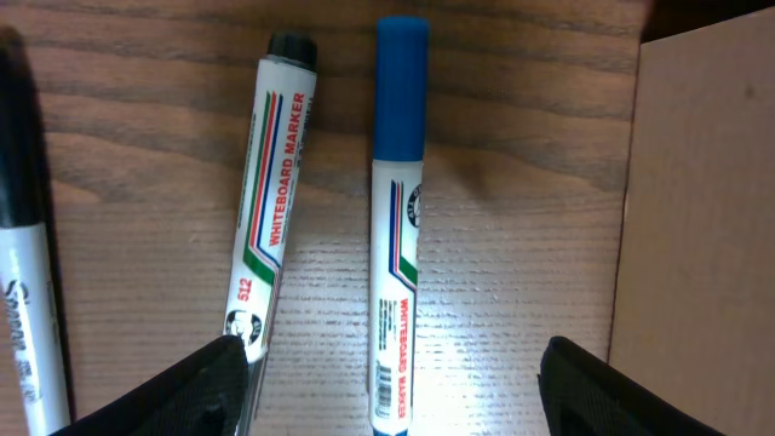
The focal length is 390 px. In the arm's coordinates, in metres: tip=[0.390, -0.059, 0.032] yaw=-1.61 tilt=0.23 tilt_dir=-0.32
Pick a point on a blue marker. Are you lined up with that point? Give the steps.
Blue marker: at (402, 30)
Where the gripper would land: (381, 305)
Offset right in the image ≈ 0.006 m
Offset up in the image ≈ 0.079 m
Image right, in the arm's axes = (cos(yaw), sin(yaw)) = (cos(-1.61), sin(-1.61)) = (-0.039, -0.999)
Image up, in the arm's axes = (-sin(yaw), cos(yaw)) = (0.999, -0.039)
Move = offset right × image right + offset up × image up = 0.006 × (-0.039, -0.999) + 0.079 × (0.999, -0.039) = (0.079, -0.009) m
New position = tip + move = (0.390, -0.059) + (0.079, -0.009) = (0.469, -0.068) m
Distance to move = √(0.079² + (-0.009)²) = 0.080 m
Lined up (within 0.02 m)? 0.080 ≥ 0.02, so no
